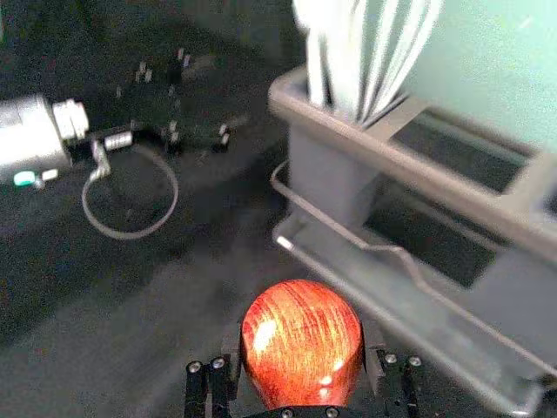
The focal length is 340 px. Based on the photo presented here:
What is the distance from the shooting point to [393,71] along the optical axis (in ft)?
0.639

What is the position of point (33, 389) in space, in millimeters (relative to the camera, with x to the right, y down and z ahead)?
(-187, 138, 260)

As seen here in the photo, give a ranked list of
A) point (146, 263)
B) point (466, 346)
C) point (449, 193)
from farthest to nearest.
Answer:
point (146, 263) → point (466, 346) → point (449, 193)

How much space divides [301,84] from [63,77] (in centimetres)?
50.2

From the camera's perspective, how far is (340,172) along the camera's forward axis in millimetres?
232

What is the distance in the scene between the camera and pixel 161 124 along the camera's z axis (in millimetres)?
289

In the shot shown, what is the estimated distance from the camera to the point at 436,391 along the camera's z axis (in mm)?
254

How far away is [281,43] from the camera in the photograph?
32.35 inches

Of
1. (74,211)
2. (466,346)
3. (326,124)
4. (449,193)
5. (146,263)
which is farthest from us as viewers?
(74,211)

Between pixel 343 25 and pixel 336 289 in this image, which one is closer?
pixel 343 25

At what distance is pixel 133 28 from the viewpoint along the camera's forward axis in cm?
63.6

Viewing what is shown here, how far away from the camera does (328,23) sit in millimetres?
178

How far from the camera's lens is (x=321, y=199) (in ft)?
0.872

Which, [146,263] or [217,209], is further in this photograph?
[217,209]

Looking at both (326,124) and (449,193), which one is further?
(326,124)

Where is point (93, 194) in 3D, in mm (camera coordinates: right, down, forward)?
(-209, -17, 387)

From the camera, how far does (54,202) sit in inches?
14.97

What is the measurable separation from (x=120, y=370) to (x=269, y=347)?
0.193m

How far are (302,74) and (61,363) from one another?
0.957 ft

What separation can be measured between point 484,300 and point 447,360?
0.075 metres

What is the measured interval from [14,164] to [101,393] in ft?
0.596

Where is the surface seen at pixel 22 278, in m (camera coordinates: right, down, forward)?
(-0.242, 0.065, 0.322)

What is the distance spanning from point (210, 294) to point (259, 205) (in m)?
0.114
